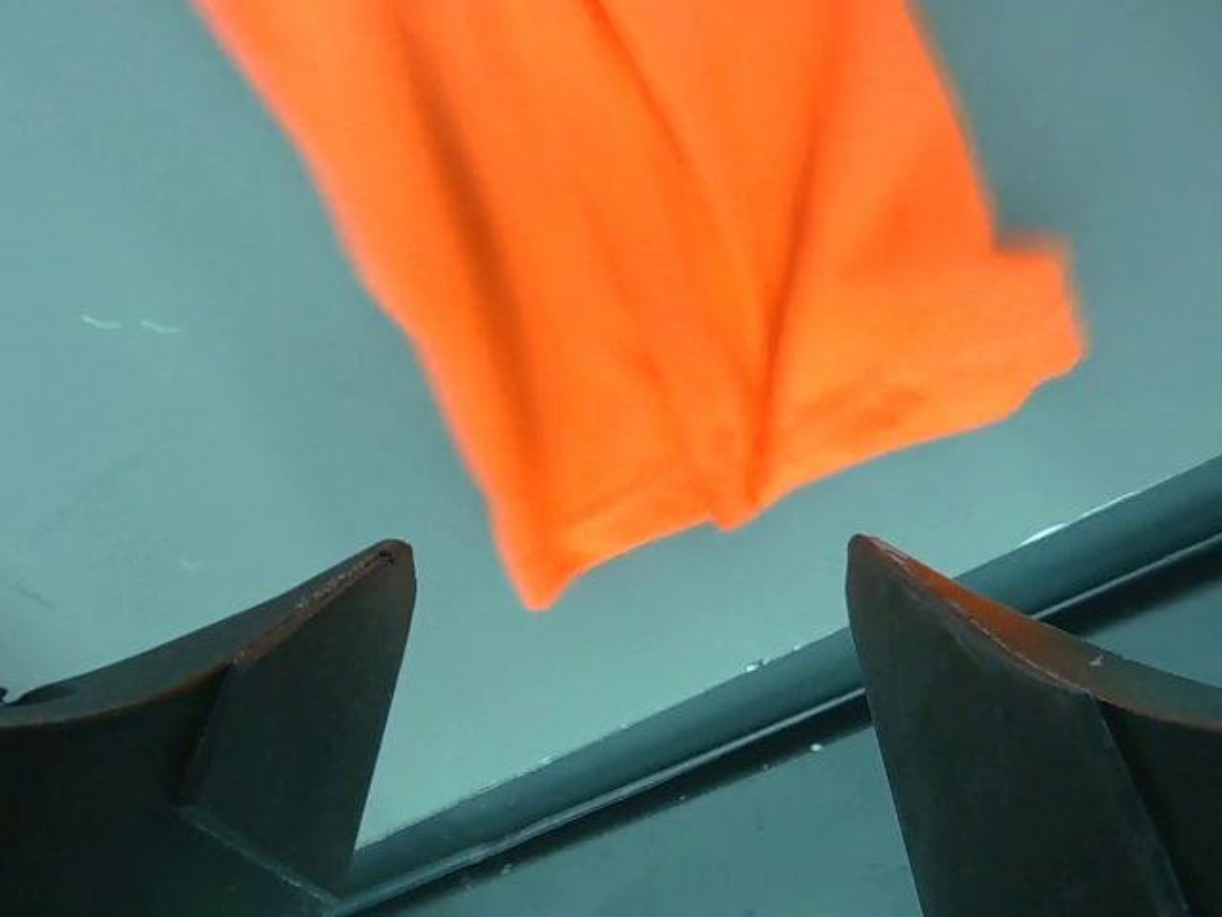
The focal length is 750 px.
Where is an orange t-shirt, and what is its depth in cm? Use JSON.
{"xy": [676, 239], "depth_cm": 19.8}
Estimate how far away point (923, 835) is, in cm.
10.9
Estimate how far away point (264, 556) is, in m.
0.276
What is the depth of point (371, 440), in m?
0.252
